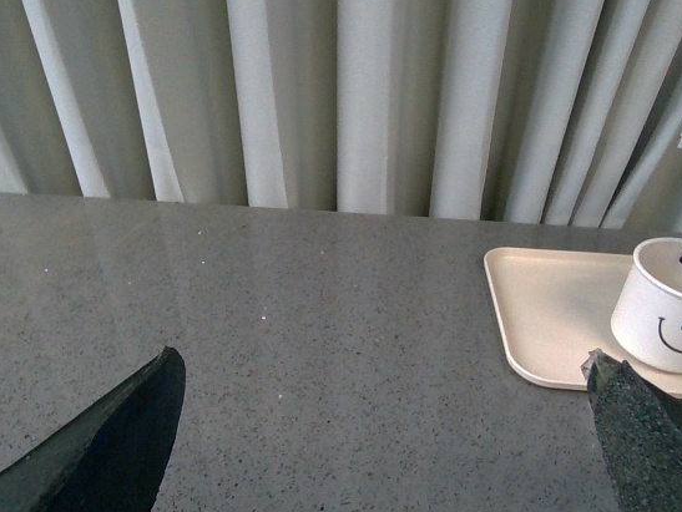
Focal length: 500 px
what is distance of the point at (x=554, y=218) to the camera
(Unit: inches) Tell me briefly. The distance from the camera to the point at (x=554, y=218) is 26.7 inches.
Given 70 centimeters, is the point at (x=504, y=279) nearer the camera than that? Yes
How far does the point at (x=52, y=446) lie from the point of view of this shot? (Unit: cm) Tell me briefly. Relative to the camera, the point at (x=52, y=446) sits at a depth of 7.0 centimeters.
